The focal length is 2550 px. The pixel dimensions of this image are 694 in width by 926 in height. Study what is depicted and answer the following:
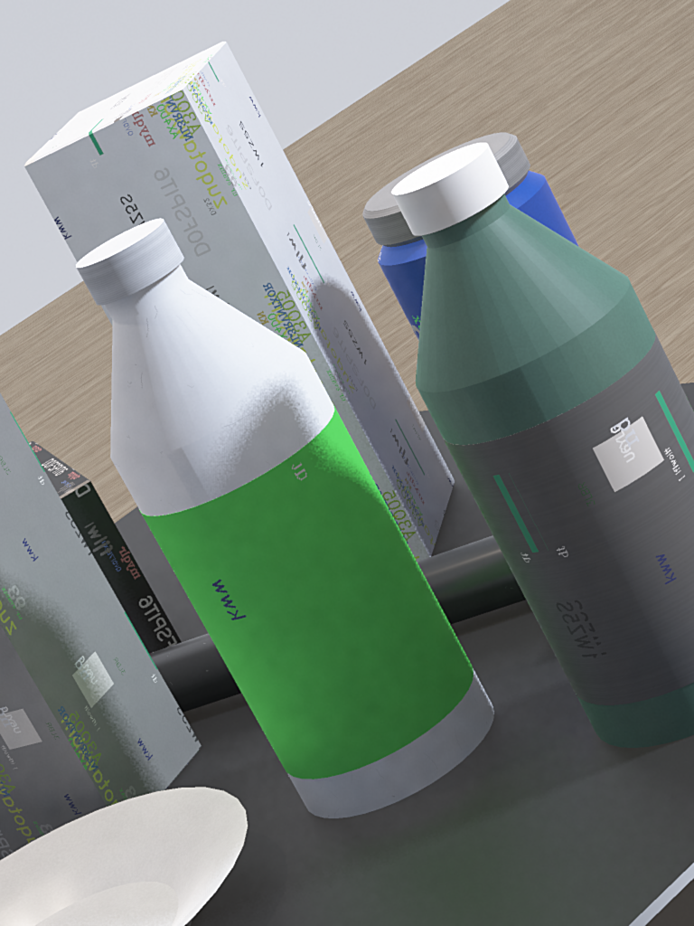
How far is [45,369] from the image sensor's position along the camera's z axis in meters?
5.24

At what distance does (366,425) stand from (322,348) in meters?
0.04

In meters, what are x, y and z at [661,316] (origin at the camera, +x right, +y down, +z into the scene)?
(0.428, -0.199, 3.467)

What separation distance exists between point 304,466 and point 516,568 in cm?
7.3

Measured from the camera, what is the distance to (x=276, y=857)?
0.79 meters

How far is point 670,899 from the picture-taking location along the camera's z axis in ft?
2.14

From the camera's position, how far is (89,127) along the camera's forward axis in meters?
0.94

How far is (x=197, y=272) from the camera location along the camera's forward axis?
0.94m

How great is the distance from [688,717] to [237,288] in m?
0.29

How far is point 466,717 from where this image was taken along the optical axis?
31.16 inches

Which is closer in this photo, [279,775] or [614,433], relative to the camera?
[614,433]

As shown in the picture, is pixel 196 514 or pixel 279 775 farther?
pixel 279 775

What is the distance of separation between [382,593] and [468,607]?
0.366 ft

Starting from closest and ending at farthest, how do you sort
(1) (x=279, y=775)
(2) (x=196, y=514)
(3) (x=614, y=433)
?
(3) (x=614, y=433) < (2) (x=196, y=514) < (1) (x=279, y=775)

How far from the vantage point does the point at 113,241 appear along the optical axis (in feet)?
2.54

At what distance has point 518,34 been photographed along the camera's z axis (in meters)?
6.20

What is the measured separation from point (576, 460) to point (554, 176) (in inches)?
154.36

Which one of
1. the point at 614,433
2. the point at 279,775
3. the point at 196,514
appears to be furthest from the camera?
the point at 279,775

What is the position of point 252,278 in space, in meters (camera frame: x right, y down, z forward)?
(-0.035, -0.068, 0.940)

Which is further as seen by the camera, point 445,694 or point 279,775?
point 279,775

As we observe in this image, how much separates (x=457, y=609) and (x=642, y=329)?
0.20 m

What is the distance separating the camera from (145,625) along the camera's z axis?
1.02 m

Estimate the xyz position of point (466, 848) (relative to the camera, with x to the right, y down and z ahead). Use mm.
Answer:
(34, 111, 731)
